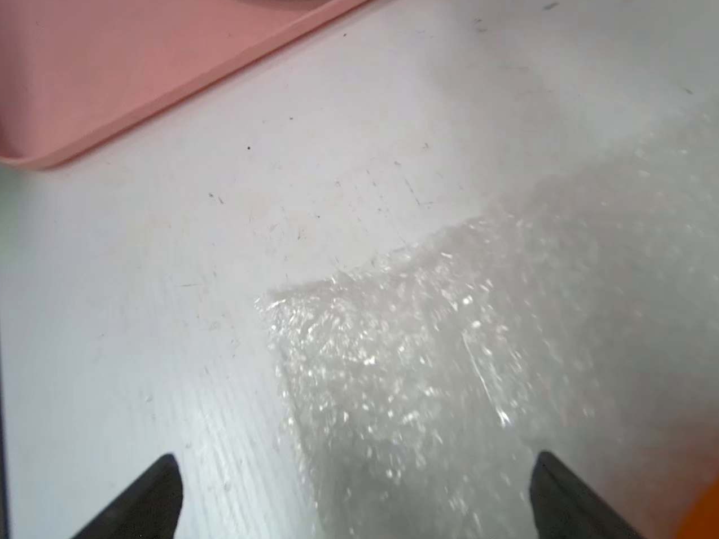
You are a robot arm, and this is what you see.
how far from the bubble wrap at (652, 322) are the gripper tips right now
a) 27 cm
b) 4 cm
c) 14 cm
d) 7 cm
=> c)
